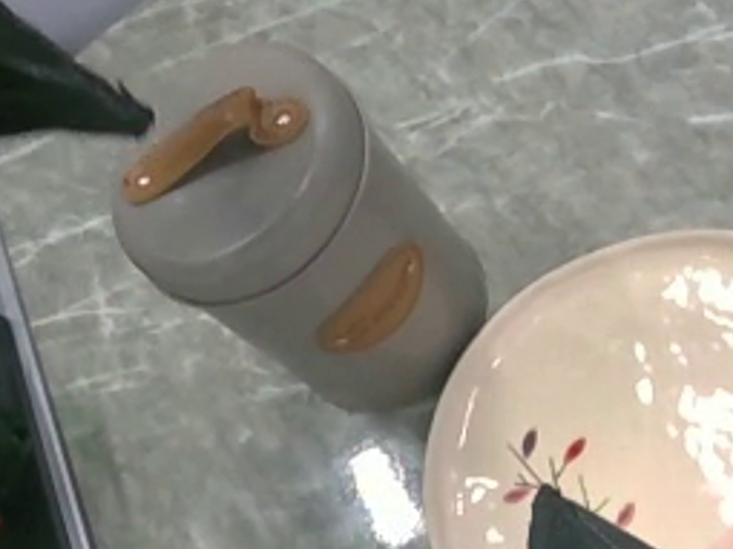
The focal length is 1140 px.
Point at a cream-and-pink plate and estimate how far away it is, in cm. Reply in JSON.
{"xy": [717, 386], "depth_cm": 46.4}
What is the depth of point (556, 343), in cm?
50.6
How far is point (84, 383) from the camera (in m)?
0.656
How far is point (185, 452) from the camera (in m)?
0.603
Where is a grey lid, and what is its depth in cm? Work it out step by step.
Position in the image: (245, 225)
Edges: (212, 304), (267, 45)
Apparent size = sqrt((267 - 212)^2 + (304 - 45)^2) = 265 px
Actual size ≈ 10.5 cm
Distance from the camera = focal length * actual size / apparent size = 1140 * 10.5 / 265 = 45.2 cm
